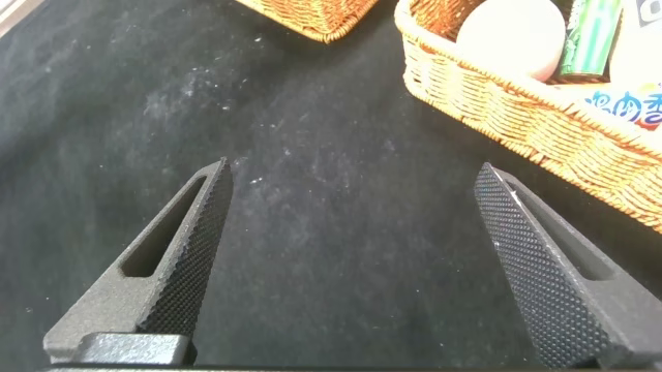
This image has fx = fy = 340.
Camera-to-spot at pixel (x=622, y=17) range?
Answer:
8.1in
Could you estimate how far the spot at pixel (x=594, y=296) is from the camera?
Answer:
3.1in
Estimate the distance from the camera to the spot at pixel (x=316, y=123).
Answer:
11.8in
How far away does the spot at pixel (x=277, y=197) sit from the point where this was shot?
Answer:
10.9in
